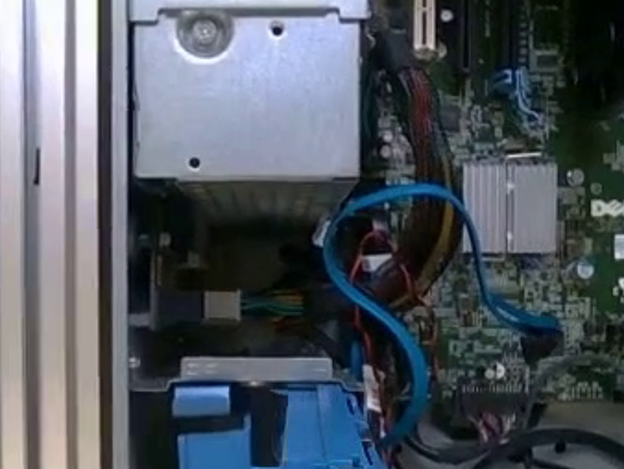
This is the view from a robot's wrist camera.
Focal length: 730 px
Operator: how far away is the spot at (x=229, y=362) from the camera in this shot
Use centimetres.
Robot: Approximately 21.1 centimetres.
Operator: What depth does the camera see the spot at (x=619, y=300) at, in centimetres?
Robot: Depth: 35.7 centimetres.
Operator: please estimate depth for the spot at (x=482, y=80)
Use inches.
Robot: I'd say 14.2 inches.
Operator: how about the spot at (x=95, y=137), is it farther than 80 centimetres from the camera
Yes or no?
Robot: No
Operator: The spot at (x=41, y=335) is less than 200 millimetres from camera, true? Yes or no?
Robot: No
